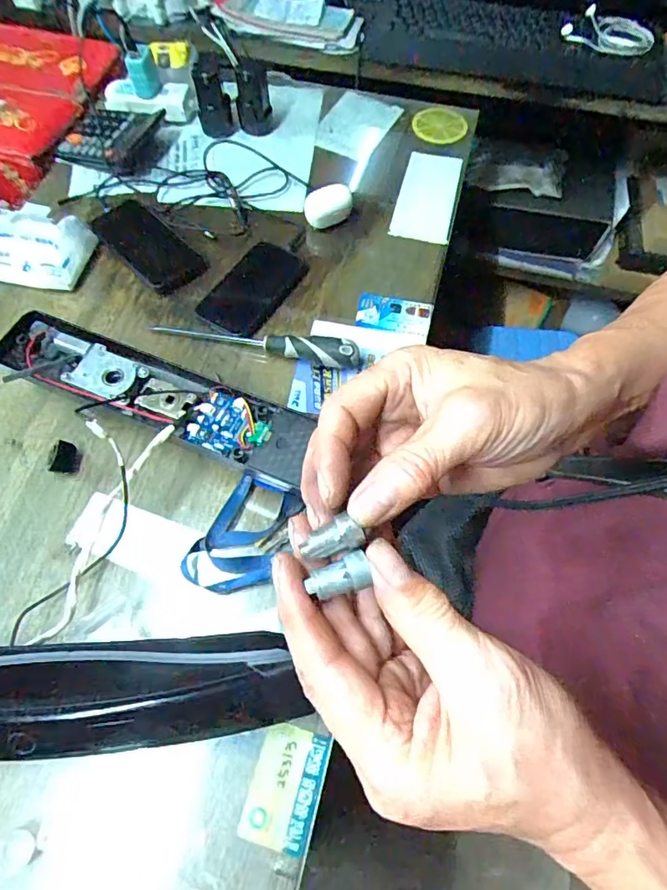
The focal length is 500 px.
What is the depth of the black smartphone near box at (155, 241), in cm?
63.9
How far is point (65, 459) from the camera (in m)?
0.516
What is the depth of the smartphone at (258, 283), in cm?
61.8
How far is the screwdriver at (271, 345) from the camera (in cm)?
57.3
